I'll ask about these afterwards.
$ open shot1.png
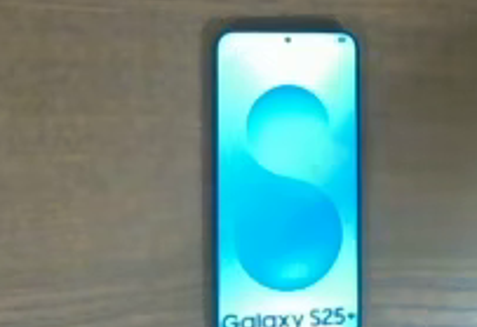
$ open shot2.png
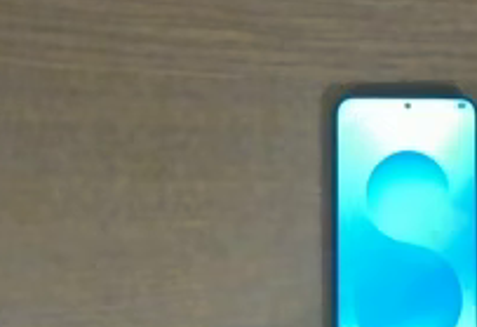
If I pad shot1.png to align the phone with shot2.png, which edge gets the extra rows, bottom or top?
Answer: Top
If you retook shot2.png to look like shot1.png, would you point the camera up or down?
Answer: Down
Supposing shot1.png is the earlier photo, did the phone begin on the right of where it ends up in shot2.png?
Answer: No
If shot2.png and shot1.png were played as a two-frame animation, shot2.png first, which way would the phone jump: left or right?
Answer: Left
